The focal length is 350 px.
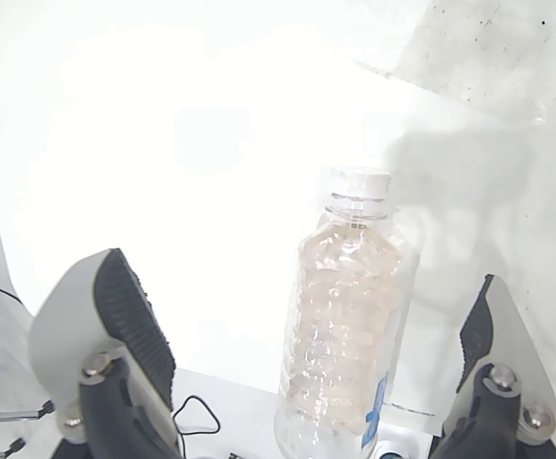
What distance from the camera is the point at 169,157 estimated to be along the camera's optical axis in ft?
0.787

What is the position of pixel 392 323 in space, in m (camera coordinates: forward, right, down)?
(0.183, 0.063, 0.051)

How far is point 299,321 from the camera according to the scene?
190 mm

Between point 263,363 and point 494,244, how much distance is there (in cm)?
18.2

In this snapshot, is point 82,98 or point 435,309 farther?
point 82,98

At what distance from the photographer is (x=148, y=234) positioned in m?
0.263

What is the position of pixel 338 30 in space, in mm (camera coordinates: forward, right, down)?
(187, 32, -104)

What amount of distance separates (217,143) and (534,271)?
0.204m

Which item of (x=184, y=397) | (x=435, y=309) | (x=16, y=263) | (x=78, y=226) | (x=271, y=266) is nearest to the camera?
(x=435, y=309)

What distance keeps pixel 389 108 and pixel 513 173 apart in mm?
75

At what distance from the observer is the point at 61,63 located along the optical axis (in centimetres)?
24.7

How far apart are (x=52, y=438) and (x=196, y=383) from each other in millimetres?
899

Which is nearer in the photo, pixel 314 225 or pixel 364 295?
pixel 364 295

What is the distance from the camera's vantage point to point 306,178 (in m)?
0.214

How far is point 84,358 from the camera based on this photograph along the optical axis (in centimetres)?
8.3

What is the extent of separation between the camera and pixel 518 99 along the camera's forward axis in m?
0.167

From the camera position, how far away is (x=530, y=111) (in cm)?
16.6

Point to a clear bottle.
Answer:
(341, 325)
